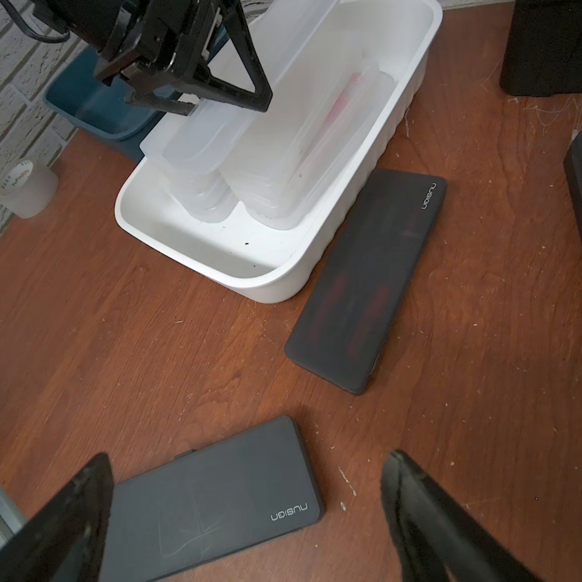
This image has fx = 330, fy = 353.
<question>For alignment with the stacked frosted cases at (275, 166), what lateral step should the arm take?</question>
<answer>2.1 cm right</answer>
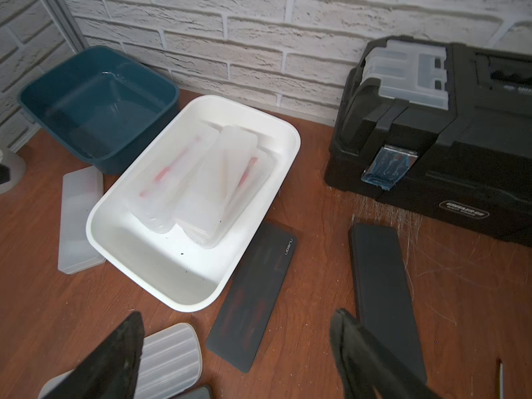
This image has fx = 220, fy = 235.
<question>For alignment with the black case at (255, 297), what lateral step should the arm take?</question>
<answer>2.3 cm right</answer>
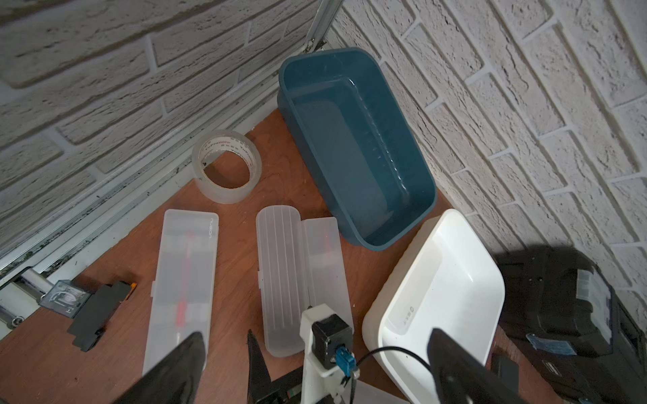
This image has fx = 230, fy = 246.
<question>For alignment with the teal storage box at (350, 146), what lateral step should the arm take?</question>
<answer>7.1 cm right</answer>
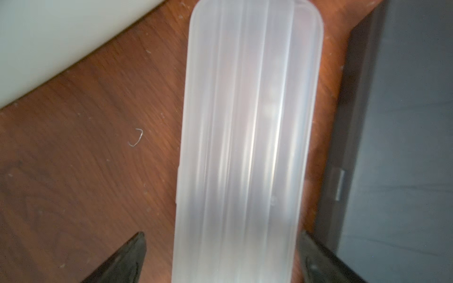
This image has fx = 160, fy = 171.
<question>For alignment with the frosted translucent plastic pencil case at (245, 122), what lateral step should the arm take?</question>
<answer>1.5 cm right</answer>
